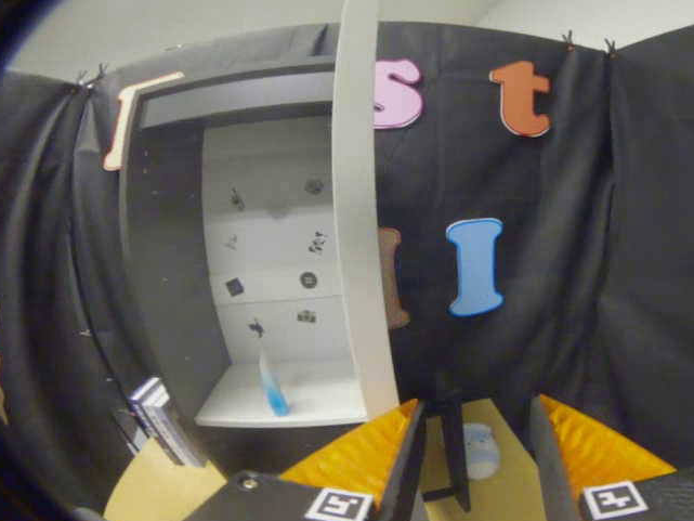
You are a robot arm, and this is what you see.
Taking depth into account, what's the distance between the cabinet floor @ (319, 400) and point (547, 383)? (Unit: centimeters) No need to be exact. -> Best guess: 83 cm.
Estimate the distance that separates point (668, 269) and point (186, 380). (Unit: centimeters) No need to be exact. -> ~114 cm
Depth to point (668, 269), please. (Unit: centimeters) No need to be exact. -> Close to 62 cm.
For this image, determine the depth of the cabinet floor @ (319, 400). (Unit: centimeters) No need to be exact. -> Roughly 60 cm from the viewpoint.
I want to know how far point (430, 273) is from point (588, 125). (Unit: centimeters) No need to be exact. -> 71 cm or so.
